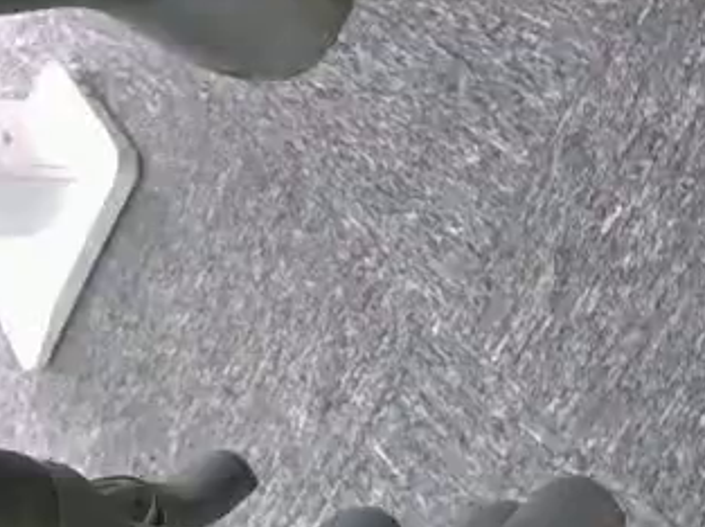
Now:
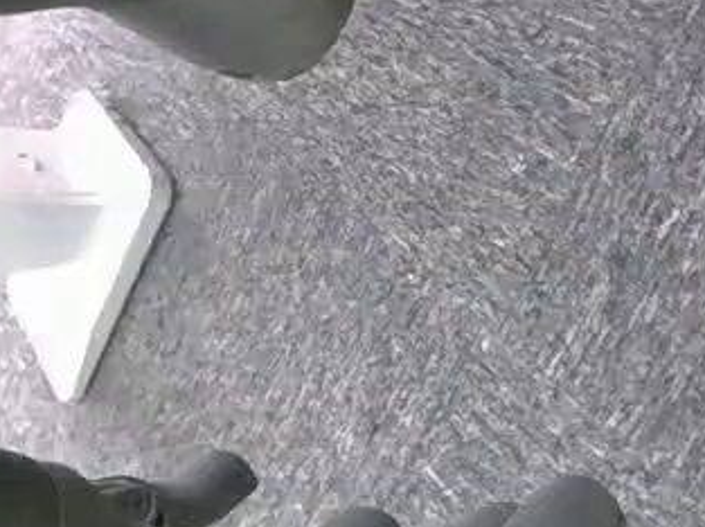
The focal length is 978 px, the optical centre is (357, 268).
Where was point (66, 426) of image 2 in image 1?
[28, 395]
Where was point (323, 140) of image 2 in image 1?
[287, 123]
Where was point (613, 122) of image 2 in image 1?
[564, 118]
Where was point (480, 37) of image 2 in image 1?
[442, 28]
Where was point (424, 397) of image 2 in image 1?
[375, 378]
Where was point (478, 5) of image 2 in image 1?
out of view
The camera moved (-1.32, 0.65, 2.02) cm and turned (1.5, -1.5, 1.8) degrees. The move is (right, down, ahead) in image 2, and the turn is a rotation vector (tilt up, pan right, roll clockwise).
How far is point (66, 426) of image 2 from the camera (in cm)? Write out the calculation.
Match in image 1: (28, 395)
Lens distortion: small
With the camera's turn undone = (28, 395) rotated by (-1.5, 1.5, -1.8) degrees = (60, 430)
Parallax in x = 60 - 66 = -6 px, too small to triangulate
Depth ~ 112.4 cm
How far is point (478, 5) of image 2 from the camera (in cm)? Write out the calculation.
Match in image 1: out of view, so can't triangulate
Depth ~ 70.7 cm
